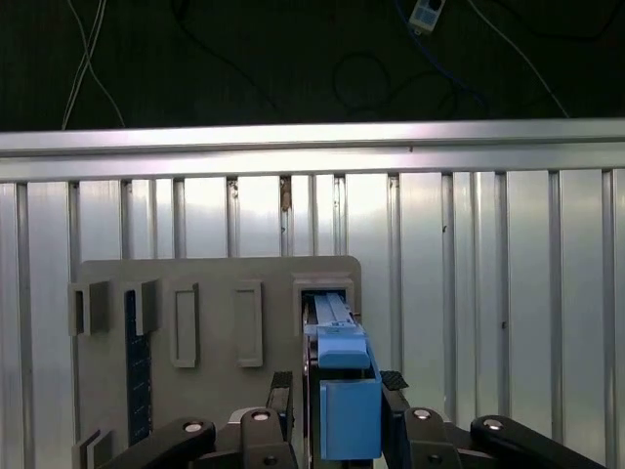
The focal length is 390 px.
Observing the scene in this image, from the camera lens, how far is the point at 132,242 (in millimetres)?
285

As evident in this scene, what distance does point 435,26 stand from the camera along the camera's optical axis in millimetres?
1093

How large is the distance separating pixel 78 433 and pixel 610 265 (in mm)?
412

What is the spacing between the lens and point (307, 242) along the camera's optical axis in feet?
0.927

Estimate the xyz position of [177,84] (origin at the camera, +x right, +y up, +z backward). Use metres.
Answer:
(-0.384, 0.446, -1.114)

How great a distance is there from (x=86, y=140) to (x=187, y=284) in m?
0.133

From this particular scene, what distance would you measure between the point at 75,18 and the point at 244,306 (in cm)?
126.5

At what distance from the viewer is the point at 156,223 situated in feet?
0.932

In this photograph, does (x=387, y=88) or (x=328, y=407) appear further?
(x=387, y=88)

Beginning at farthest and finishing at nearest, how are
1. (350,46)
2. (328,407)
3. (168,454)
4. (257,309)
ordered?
1. (350,46)
2. (257,309)
3. (328,407)
4. (168,454)

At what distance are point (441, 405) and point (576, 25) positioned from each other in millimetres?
1285

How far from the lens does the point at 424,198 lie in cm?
28.2

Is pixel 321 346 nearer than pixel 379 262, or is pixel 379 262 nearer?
pixel 321 346

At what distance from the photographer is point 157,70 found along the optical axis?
1114 mm

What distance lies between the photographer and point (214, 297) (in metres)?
0.274

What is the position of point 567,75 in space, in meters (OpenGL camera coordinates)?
(0.740, 0.468, -1.100)

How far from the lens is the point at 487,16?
1094 mm

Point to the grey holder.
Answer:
(216,277)

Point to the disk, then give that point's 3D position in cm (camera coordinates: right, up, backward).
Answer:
(344, 357), at (1.1, -3.8, -12.5)
